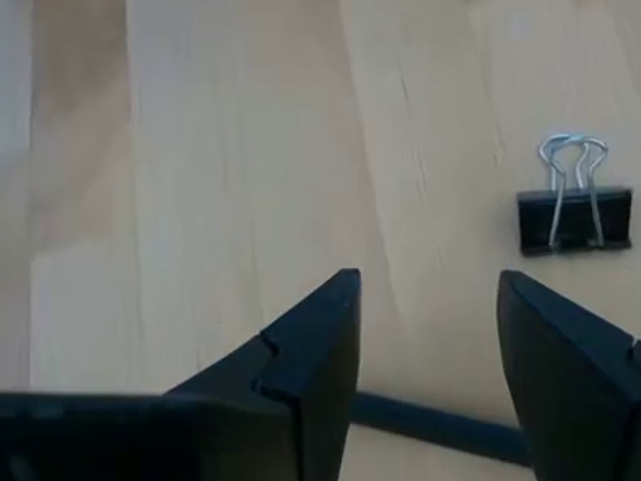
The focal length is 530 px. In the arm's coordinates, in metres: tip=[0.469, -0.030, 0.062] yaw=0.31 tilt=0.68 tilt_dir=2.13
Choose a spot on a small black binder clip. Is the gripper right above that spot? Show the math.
Small black binder clip: pixel (576, 212)
Spot straight below the gripper: (454, 324)
Gap right in the picture ≈ 0.040 m
Gap up in the picture ≈ 0.032 m
Picture right, in the arm's axes = (cos(yaw), sin(yaw)) = (cos(0.31), sin(0.31)) = (0.952, 0.305)
Picture up, in the arm's axes = (-sin(yaw), cos(yaw)) = (-0.305, 0.952)
Move = gap right × picture right + gap up × picture up = 0.040 × (0.952, 0.305) + 0.032 × (-0.305, 0.952) = (0.028, 0.043) m
Target = tip + move = (0.469, -0.030) + (0.028, 0.043) = (0.497, 0.013) m
Distance to move = √(0.028² + 0.043²) = 0.051 m
Lined up (within 0.02 m)? 0.051 ≥ 0.02, so no
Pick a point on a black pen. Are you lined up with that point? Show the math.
Black pen: pixel (435, 431)
Spot straight below the gripper: (454, 324)
Gap right in the picture ≈ -0.007 m
Gap up in the picture ≈ -0.031 m
Picture right, in the arm's axes = (cos(yaw), sin(yaw)) = (cos(0.31), sin(0.31)) = (0.952, 0.305)
Picture up, in the arm's axes = (-sin(yaw), cos(yaw)) = (-0.305, 0.952)
Move = gap right × picture right + gap up × picture up = -0.007 × (0.952, 0.305) + (-0.031) × (-0.305, 0.952) = (0.003, -0.032) m
Target = tip + move = (0.469, -0.030) + (0.003, -0.032) = (0.472, -0.062) m
Distance to move = √(0.003² + (-0.032)²) = 0.032 m
Lined up (within 0.02 m)? 0.032 ≥ 0.02, so no
